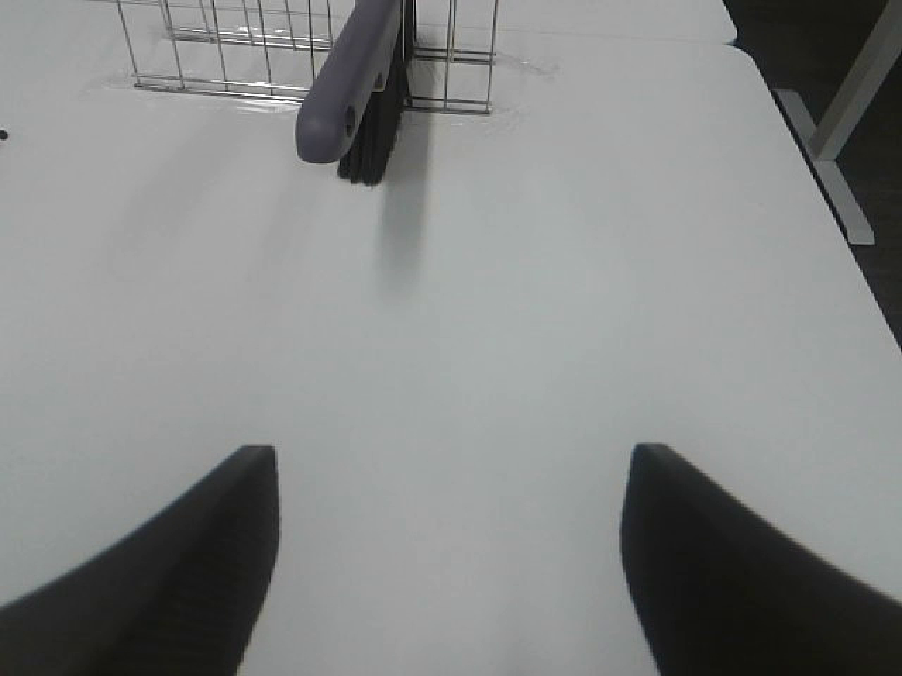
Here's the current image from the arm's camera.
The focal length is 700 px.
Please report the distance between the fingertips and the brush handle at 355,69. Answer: roughly 33.0 centimetres
